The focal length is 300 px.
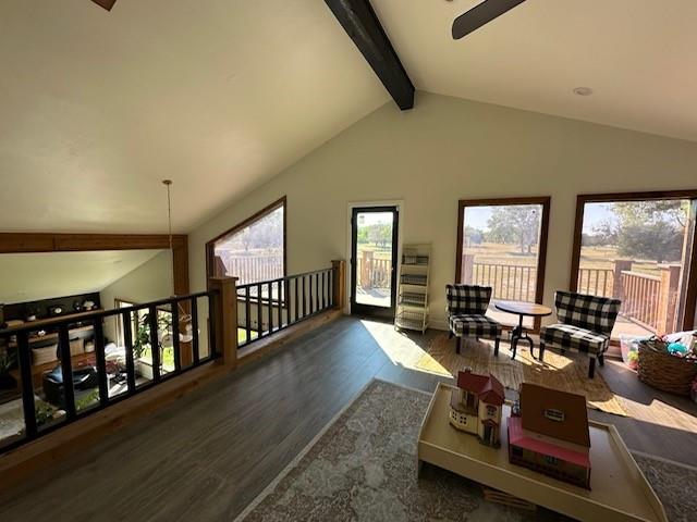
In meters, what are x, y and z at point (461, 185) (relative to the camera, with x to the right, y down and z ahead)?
(1.54, -1.03, 4.12)

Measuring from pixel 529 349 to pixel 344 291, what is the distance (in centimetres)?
270

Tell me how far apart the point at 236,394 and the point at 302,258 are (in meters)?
3.08

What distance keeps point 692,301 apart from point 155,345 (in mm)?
5199

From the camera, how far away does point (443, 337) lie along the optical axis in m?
4.00

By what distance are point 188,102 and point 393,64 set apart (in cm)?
220

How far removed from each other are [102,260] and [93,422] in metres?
5.30

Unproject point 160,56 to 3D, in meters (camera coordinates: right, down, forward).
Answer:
(-1.55, -1.69, 2.49)

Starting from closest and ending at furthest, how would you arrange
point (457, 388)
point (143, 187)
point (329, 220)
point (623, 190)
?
point (457, 388) → point (623, 190) → point (143, 187) → point (329, 220)

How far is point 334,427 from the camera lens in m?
2.10

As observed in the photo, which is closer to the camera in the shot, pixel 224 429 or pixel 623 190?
pixel 224 429

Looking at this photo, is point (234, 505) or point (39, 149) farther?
point (39, 149)

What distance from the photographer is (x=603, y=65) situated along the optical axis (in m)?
2.33

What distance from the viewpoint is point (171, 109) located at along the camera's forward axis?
3031mm

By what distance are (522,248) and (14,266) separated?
307 inches

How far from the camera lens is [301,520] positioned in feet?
4.72

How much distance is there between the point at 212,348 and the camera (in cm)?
289

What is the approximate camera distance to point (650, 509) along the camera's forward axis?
128cm

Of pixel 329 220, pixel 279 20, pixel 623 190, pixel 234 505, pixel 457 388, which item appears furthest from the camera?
pixel 329 220

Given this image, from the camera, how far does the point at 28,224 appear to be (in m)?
3.97

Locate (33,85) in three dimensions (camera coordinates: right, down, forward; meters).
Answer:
(-2.38, -1.33, 2.29)

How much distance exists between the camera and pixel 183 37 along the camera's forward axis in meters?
2.42

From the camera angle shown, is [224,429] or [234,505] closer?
[234,505]
